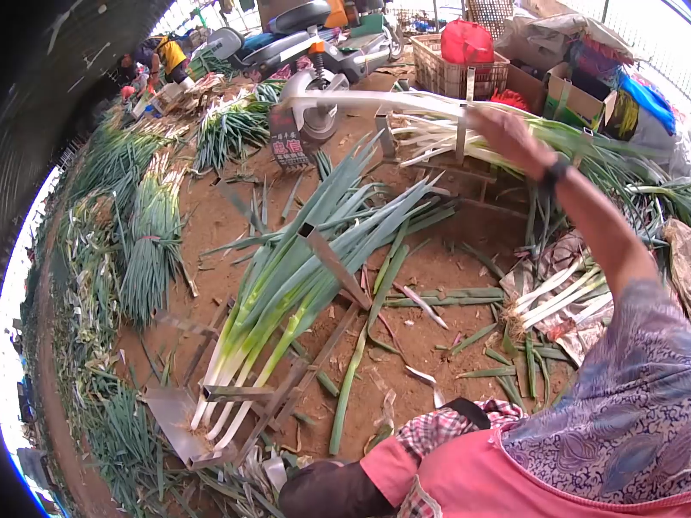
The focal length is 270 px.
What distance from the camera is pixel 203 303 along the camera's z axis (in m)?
1.032

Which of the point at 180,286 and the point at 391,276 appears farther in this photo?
the point at 180,286

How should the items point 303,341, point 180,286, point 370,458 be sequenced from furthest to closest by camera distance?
point 180,286, point 303,341, point 370,458

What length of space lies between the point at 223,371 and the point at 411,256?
2.229ft

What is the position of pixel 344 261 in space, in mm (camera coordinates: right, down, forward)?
(-3, 5, 655)

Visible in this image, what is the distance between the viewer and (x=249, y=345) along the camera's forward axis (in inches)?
24.44

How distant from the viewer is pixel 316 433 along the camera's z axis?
2.300 ft

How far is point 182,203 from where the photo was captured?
1.406m

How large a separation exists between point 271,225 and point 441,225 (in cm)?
66.6

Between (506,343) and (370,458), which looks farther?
(506,343)

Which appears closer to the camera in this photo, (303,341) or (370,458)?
(370,458)

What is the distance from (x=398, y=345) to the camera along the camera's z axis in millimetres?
751

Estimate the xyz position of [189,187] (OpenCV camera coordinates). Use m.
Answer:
(-1.025, -0.471, 1.477)

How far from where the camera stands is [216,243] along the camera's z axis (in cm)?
115.6

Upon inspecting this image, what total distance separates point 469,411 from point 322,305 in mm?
423

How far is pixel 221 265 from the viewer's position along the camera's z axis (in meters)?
1.087

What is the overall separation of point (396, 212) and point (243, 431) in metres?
0.908

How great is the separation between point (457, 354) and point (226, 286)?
0.917 m

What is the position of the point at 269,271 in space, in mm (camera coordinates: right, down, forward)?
(-200, 31, 681)

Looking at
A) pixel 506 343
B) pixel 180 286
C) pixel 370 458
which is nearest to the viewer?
pixel 370 458

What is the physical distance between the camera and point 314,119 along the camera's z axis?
1.149 meters

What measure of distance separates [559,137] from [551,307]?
0.533 meters

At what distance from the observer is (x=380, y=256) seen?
0.873 metres
